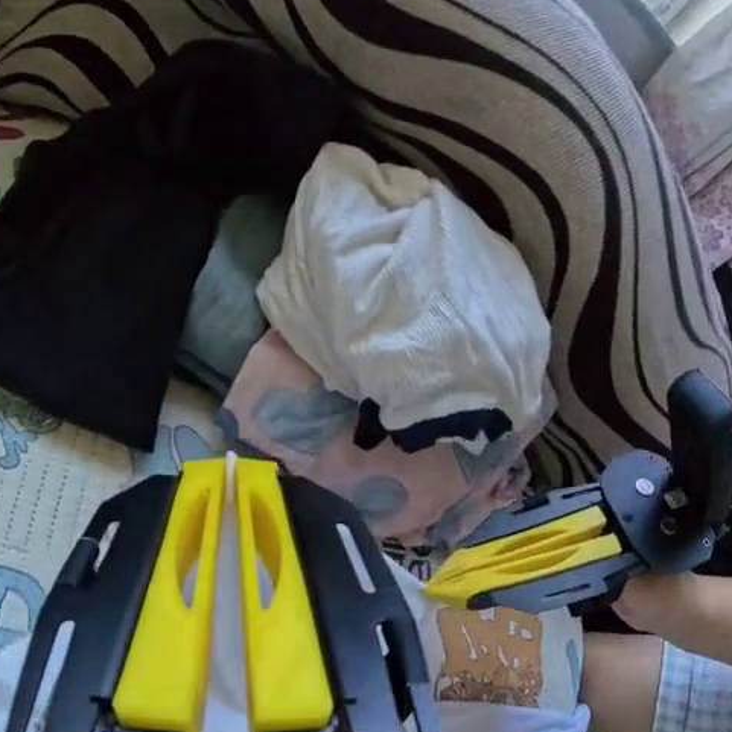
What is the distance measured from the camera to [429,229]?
0.21 m

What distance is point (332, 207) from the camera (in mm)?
209

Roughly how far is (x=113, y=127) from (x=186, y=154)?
0.189ft

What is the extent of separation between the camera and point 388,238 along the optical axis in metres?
0.21

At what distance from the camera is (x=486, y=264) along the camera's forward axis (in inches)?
9.20

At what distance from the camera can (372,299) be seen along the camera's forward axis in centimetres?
20.6

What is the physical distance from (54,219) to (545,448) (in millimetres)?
462

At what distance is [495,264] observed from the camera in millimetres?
240

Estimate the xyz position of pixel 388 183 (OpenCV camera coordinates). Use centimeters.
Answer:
(1.6, -9.4, 21.8)

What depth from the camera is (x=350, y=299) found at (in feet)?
0.68

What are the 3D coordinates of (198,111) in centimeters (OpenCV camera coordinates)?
(-9.4, -17.1, 24.3)

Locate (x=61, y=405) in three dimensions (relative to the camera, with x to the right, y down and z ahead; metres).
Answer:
(-0.174, 0.017, 0.203)

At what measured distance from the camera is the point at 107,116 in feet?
0.78

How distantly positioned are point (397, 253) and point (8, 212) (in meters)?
0.25

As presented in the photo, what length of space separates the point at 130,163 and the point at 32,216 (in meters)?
0.07

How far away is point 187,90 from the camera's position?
23.8cm
